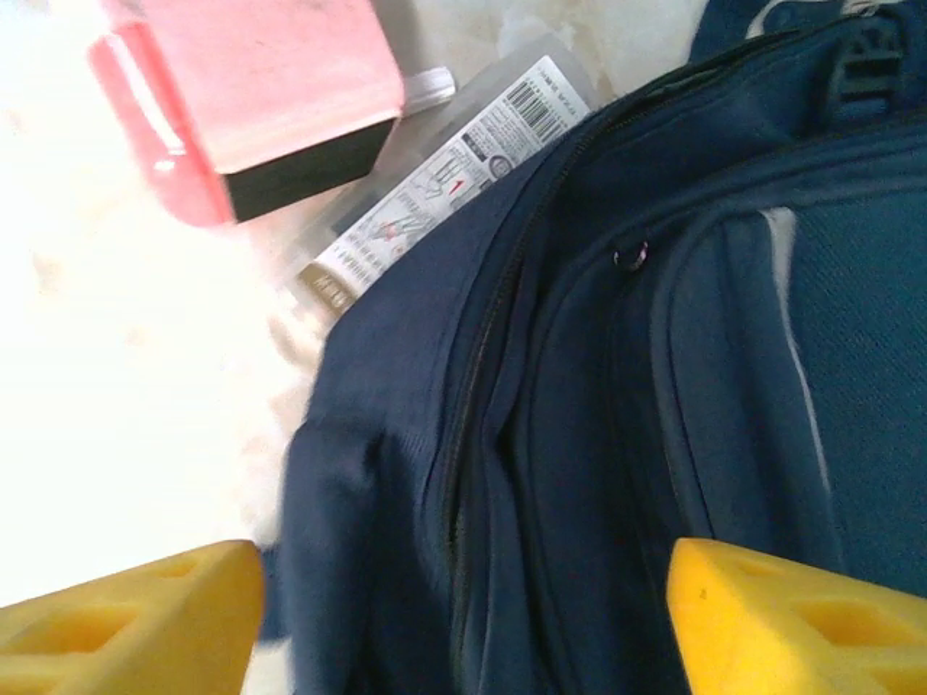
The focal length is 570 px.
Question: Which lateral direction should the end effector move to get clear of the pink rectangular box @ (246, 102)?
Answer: Right

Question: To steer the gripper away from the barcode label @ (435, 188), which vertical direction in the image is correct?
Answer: Down

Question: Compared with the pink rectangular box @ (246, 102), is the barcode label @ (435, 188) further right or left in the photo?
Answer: Right

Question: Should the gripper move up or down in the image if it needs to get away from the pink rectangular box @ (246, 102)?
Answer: Down

